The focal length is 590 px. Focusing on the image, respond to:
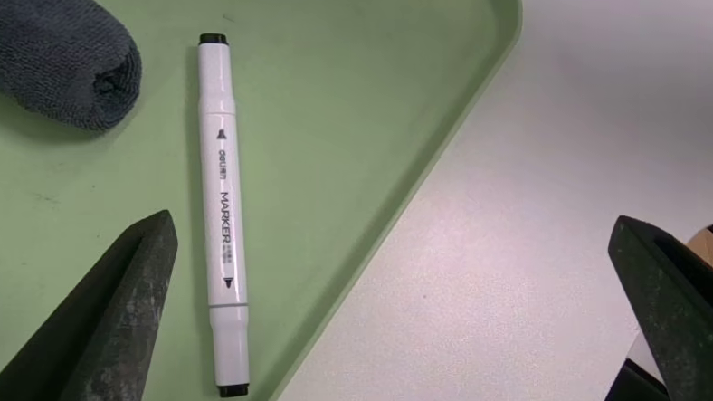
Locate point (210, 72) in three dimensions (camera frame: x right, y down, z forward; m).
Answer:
(-0.062, -0.053, 0.252)

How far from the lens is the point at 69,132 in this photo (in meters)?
0.245

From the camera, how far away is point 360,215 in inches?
10.65

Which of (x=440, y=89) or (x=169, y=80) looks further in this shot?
(x=440, y=89)

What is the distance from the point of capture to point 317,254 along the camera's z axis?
0.261 m

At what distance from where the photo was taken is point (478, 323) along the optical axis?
27.6 centimetres

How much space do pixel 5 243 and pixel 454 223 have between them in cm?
19.5

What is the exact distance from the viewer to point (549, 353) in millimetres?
282

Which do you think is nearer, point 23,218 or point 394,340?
point 23,218

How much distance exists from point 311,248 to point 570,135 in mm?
151

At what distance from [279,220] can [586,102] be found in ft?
0.581

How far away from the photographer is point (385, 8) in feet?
0.970

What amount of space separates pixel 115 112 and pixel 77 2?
46mm

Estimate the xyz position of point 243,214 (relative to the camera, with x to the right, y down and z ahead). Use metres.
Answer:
(-0.050, 0.006, 0.257)

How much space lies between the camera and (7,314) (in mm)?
225

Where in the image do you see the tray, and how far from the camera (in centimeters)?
[351,224], 26.9 centimeters

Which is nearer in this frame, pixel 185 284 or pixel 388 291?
pixel 185 284

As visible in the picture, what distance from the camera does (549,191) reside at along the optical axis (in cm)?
30.0
